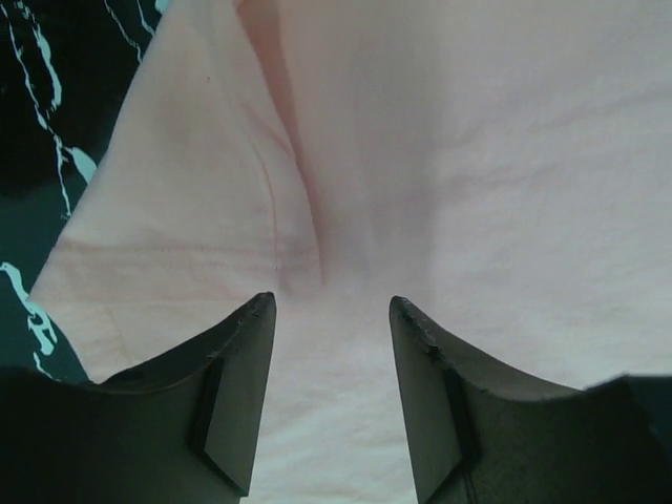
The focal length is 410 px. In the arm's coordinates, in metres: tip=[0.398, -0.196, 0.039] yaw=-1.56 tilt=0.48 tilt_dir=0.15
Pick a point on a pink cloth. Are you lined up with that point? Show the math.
Pink cloth: pixel (460, 156)
Where the gripper would land: (337, 276)
Gap right in the picture ≈ 0.045 m
Gap up in the picture ≈ 0.052 m
Picture right, in the arm's axes = (cos(yaw), sin(yaw)) = (cos(-1.56), sin(-1.56)) = (0.011, -1.000)
Picture up, in the arm's axes = (-sin(yaw), cos(yaw)) = (1.000, 0.011)
Move = gap right × picture right + gap up × picture up = 0.045 × (0.011, -1.000) + 0.052 × (1.000, 0.011) = (0.052, -0.044) m
New position = tip + move = (0.398, -0.196) + (0.052, -0.044) = (0.450, -0.240) m
Distance to move = √(0.052² + (-0.044)²) = 0.068 m
Lined up (within 0.02 m)? 0.068 ≥ 0.02, so no
